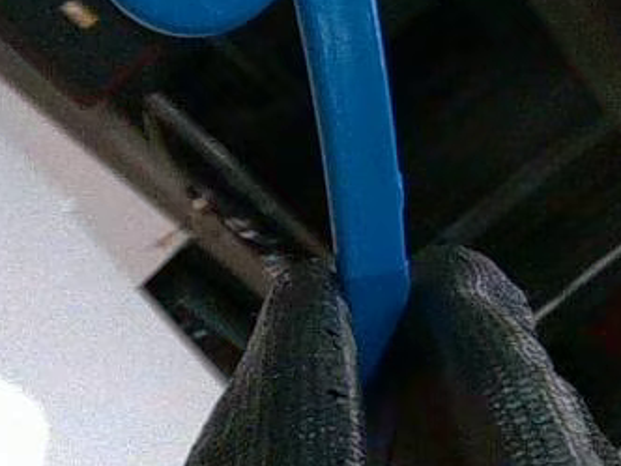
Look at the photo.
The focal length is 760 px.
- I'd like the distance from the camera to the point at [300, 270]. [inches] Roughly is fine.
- 3 in
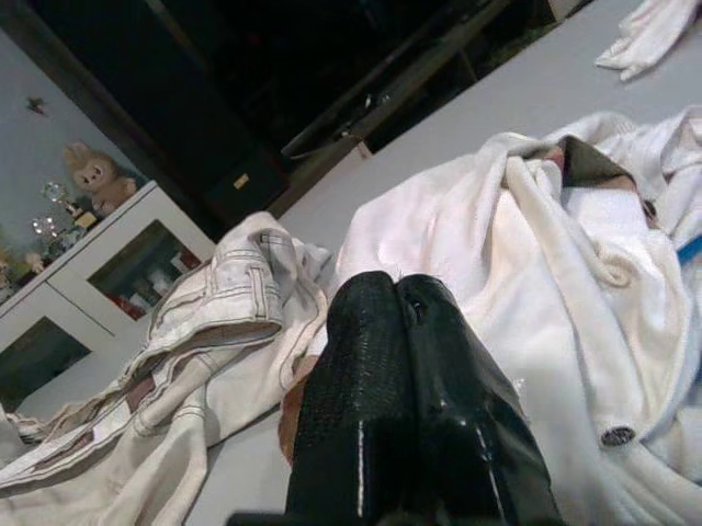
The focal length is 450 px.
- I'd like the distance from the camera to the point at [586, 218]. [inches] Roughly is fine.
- 9 in
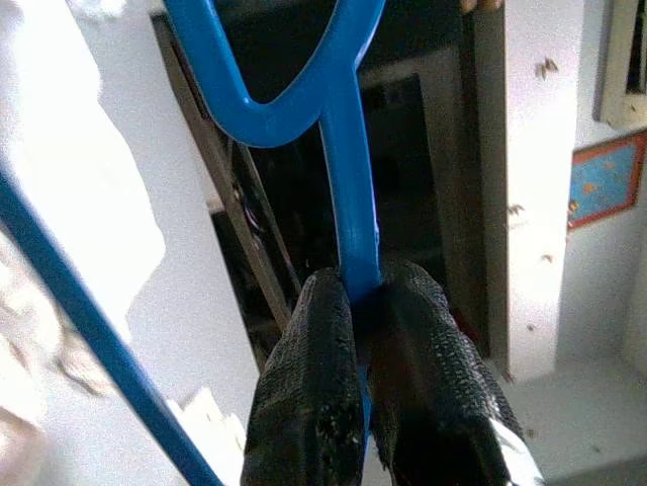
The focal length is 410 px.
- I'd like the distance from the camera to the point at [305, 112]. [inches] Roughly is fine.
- 3 in
